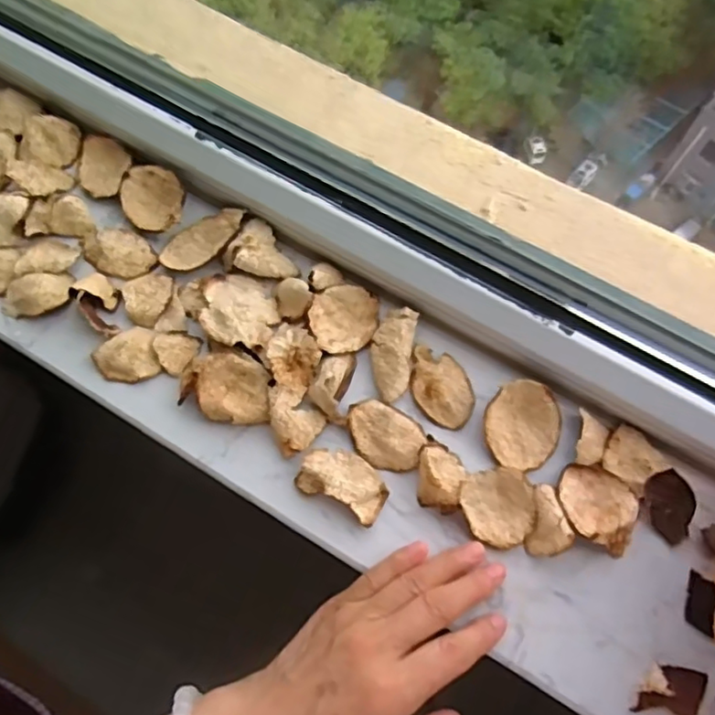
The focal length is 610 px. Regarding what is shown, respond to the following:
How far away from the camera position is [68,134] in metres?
0.435

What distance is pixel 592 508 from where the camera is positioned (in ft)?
1.156

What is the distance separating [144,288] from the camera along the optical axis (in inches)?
15.81

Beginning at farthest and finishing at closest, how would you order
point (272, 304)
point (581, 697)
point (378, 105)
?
1. point (378, 105)
2. point (272, 304)
3. point (581, 697)

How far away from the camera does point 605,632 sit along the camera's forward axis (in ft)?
1.102

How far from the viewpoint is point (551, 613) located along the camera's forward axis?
1.112ft

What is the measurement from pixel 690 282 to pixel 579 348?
142mm

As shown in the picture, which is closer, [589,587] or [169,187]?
[589,587]

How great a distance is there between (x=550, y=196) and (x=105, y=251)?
0.326m

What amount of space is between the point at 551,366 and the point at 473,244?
0.086 meters

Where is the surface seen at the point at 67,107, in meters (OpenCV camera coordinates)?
(-0.208, -0.179, 0.438)

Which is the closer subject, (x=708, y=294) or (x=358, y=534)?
(x=358, y=534)

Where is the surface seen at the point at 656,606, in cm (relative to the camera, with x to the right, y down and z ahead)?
(16.8, 14.0, 34.3)

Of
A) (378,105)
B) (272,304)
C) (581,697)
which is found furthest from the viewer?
(378,105)

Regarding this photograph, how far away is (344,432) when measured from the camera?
375 millimetres

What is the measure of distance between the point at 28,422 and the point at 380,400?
0.888m

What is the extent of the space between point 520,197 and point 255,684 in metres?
0.370

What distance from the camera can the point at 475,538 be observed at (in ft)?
1.140

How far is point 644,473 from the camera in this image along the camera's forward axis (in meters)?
0.356

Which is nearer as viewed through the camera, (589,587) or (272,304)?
(589,587)

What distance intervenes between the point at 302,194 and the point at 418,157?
111mm

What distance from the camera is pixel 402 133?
471mm

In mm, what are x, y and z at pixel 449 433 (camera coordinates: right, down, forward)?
(56, 47, 373)
